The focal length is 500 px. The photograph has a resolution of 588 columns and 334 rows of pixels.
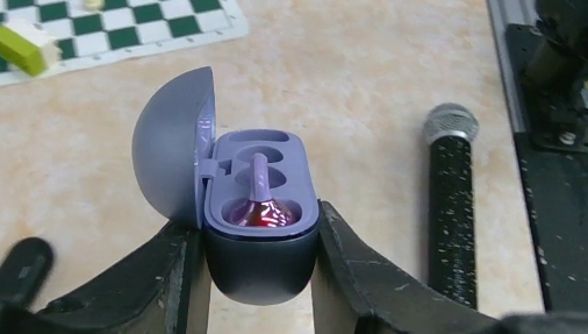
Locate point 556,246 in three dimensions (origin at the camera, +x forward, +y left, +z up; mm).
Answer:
(475, -238, -72)

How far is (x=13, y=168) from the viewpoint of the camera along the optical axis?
46.5cm

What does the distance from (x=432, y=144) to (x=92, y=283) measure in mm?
446

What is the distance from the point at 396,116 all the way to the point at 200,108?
0.456 metres

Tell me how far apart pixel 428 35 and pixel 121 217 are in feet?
1.409

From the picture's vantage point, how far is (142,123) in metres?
0.113

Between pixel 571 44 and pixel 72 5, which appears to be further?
pixel 72 5

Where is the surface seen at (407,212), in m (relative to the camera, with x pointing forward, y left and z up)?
(0.482, -0.105, -0.042)

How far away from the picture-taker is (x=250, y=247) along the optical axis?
0.354 ft

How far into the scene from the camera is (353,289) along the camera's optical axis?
86 millimetres

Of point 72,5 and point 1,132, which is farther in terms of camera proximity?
point 72,5

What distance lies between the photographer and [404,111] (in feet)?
1.828

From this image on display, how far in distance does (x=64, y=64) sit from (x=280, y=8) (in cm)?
27.5

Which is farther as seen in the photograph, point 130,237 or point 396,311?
point 130,237

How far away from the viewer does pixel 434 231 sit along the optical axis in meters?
0.444

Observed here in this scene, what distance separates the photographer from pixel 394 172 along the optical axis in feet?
1.665

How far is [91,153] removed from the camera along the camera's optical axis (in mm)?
484
